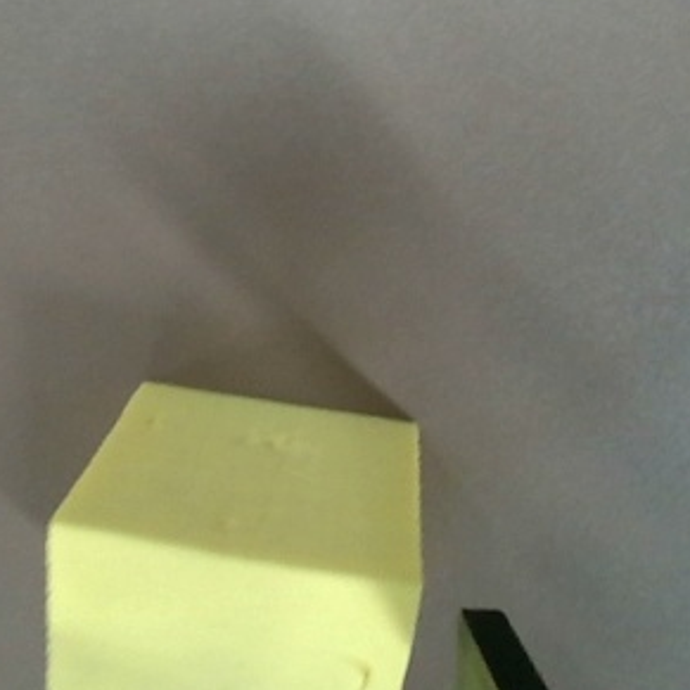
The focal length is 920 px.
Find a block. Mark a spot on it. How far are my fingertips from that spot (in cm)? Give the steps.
Where the fingertips would meet: pixel (184, 660), depth ≈ 16.4 cm
Block: pixel (231, 605), depth ≈ 15.3 cm
Ahead = object depth - fingertip depth = 15.3 - 16.4 = -1.1 cm
Right of the fingertips ≈ 0.9 cm
Down from the fingertips ≈ -1.4 cm
Straight-line distance = √(ahead² + right² + down²) = √((-1.1)² + 0.9² + (-1.4)²) = 2.0 cm
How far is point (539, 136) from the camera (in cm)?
17.6
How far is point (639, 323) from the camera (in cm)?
18.5
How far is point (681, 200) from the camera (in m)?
0.176
